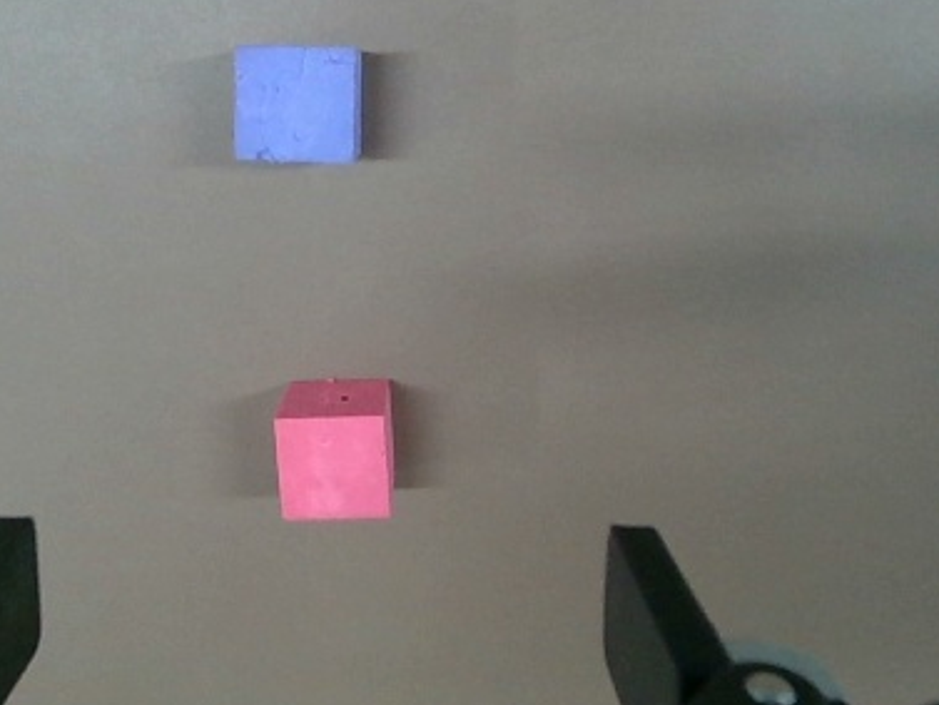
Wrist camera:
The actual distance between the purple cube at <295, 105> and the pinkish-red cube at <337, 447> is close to 0.184 meters.
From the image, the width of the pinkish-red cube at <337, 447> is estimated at 0.065 meters.
